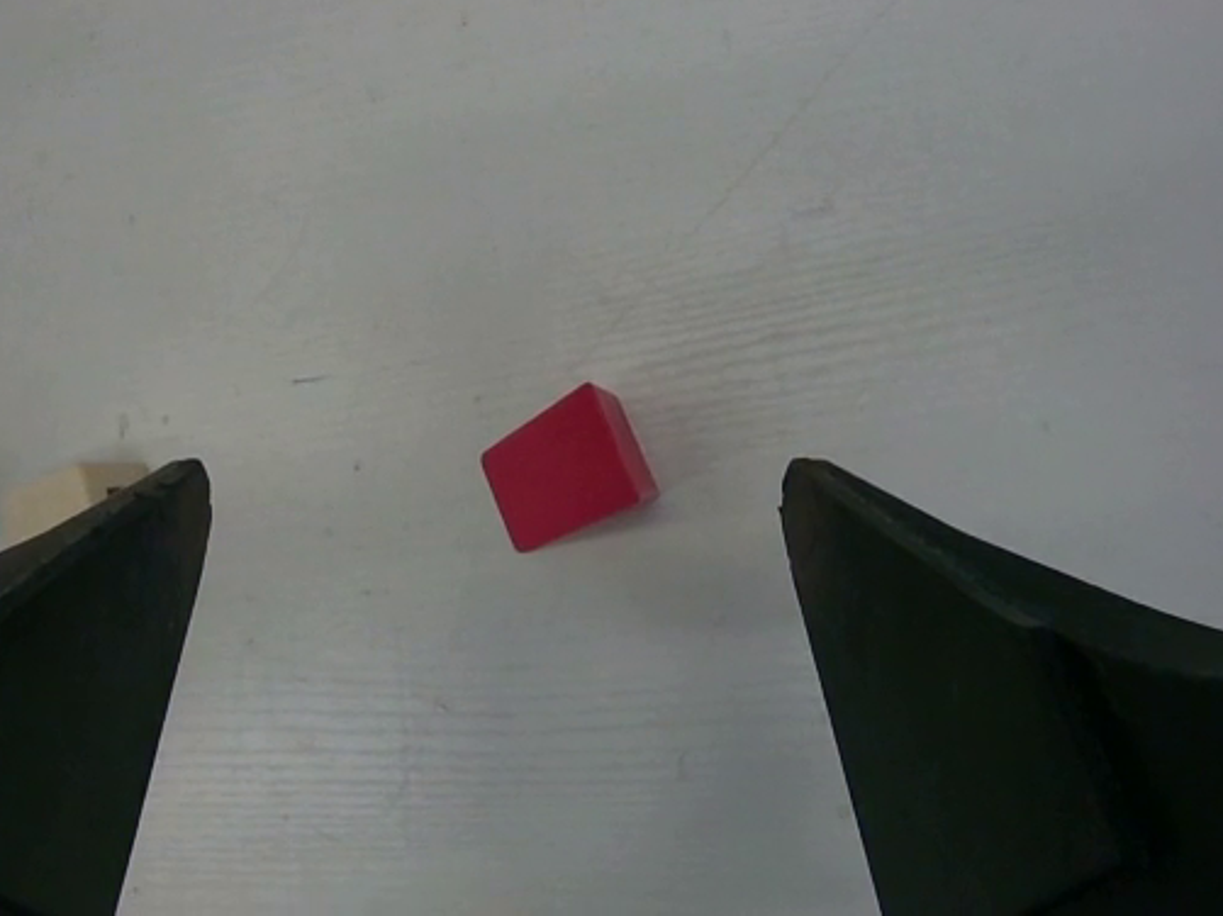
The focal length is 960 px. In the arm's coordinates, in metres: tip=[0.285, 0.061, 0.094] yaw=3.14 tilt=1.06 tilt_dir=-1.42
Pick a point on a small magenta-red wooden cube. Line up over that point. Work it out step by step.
Small magenta-red wooden cube: pixel (568, 471)
Spot straight below the gripper: (590, 475)
Error right in the image ≈ -0.007 m
Error up in the image ≈ 0.001 m
Image right, in the arm's axes = (cos(yaw), sin(yaw)) = (cos(3.14), sin(3.14)) = (-1.000, 0.002)
Image up, in the arm's axes = (-sin(yaw), cos(yaw)) = (-0.002, -1.000)
Move = error right × image right + error up × image up = -0.007 × (-1.000, 0.002) + 0.001 × (-0.002, -1.000) = (0.007, -0.001) m
Goal = tip + move = (0.285, 0.061) + (0.007, -0.001) = (0.292, 0.060) m
Length of the move = √(0.007² + (-0.001)²) = 0.007 m
Already lined up (within 0.02 m)? 0.007 < 0.02, so yes
